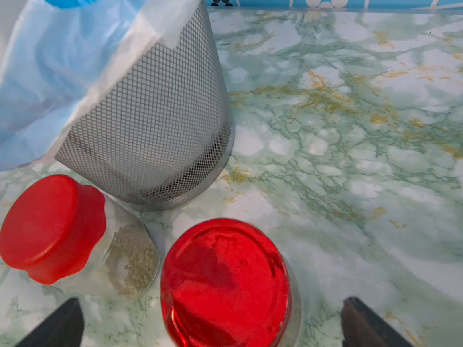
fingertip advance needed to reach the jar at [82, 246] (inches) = 3.1
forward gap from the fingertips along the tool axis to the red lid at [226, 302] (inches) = 0.9
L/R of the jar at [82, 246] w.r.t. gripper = left
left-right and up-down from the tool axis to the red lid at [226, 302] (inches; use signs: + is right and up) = [0.4, -0.9]
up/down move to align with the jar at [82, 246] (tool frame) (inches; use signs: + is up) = -1.8
